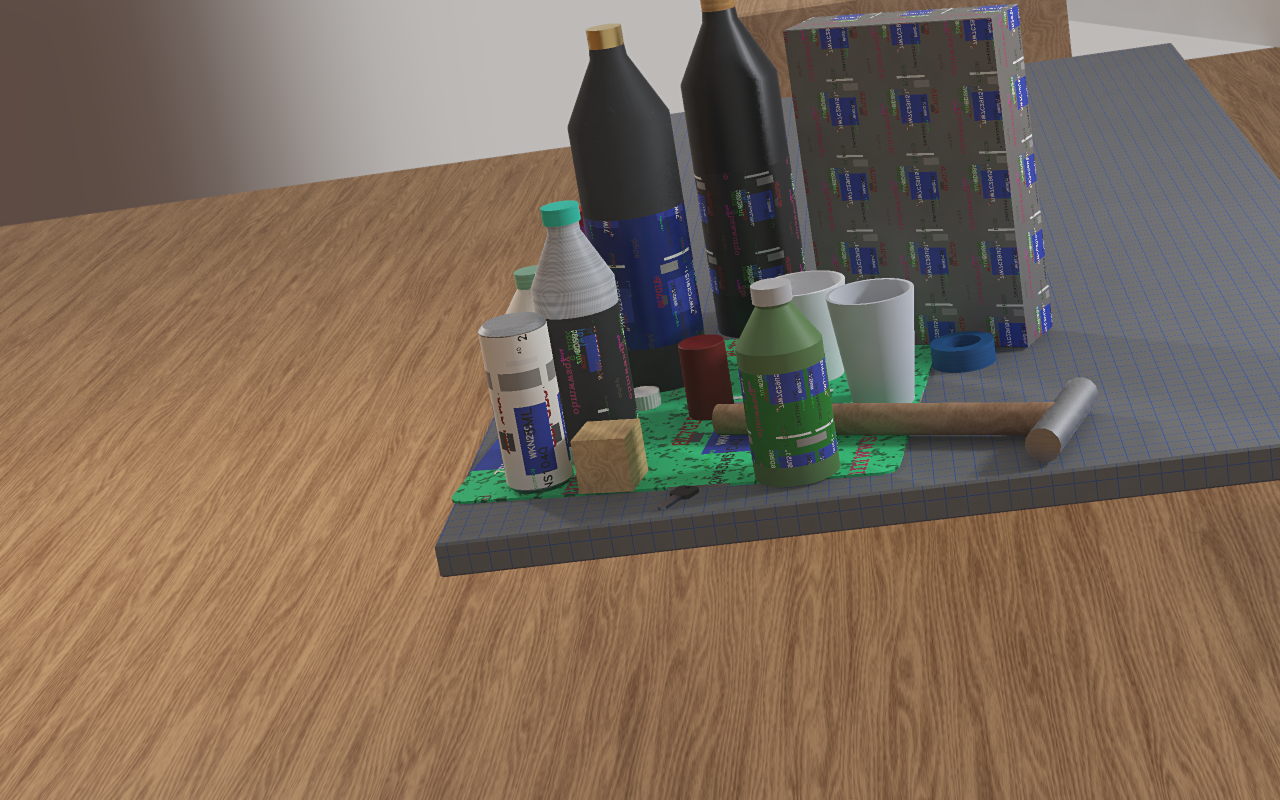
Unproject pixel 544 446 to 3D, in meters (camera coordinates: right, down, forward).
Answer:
(-0.073, 0.036, 1.737)

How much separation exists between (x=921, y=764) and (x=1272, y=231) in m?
0.815

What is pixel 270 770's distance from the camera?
2.885 m

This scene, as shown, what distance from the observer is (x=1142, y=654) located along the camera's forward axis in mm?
2801

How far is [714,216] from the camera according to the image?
6.684 feet

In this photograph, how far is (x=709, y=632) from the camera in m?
3.073

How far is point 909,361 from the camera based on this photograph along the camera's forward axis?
1.798 metres

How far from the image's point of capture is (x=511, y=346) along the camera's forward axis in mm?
1710

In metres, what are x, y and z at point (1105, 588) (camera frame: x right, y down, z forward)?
(0.619, 0.251, 3.003)

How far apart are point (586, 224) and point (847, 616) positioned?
1.251 metres

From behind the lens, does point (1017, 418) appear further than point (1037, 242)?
No

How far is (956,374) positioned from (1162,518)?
142.3 centimetres

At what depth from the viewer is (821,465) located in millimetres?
1676

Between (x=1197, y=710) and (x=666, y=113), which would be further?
(x=1197, y=710)

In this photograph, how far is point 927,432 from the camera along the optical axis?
1723 mm

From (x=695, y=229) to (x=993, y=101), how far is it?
691mm

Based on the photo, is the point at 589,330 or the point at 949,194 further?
the point at 949,194

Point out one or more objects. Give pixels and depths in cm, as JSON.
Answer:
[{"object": "bottle", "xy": [582, 323], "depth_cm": 175.7}]
